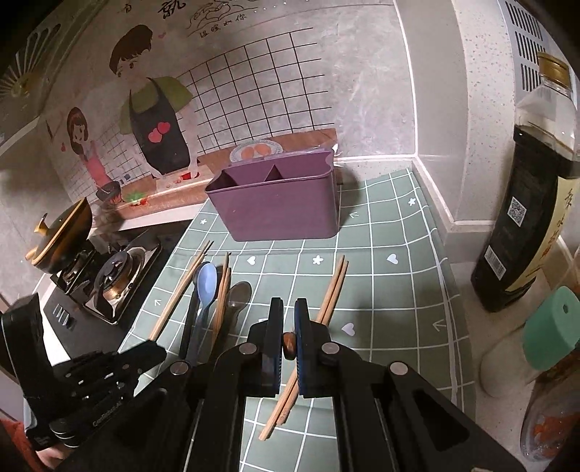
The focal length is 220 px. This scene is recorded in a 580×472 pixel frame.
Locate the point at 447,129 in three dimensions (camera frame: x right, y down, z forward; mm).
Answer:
(186, -137, 185)

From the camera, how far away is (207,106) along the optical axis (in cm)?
35.8

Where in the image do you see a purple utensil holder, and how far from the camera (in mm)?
(276,203), 298 mm

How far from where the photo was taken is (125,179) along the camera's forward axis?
0.540 metres

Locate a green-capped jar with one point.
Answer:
[551, 327]

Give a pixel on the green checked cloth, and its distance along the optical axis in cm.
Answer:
[392,298], 22.9 cm

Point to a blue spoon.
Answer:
(207,283)

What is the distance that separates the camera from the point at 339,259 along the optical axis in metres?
0.285

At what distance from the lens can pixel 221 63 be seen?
0.945 feet

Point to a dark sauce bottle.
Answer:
(526,203)

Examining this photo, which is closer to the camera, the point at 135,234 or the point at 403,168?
the point at 403,168

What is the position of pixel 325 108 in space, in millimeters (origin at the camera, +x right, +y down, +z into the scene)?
(63, -239, 328)

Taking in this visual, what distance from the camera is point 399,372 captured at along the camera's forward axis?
0.061 meters

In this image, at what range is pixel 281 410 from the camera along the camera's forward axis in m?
0.168

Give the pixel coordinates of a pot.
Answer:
(62, 236)

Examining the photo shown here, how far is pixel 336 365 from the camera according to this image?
0.230 ft

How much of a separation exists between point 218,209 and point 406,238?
0.280 metres

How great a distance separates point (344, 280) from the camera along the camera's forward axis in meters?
0.266

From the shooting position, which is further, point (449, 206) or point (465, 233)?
point (449, 206)

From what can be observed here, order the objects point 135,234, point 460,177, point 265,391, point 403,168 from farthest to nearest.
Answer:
1. point 135,234
2. point 403,168
3. point 460,177
4. point 265,391

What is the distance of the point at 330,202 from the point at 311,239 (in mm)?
71

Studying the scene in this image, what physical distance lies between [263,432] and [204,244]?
0.332 metres

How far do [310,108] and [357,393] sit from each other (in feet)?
1.310
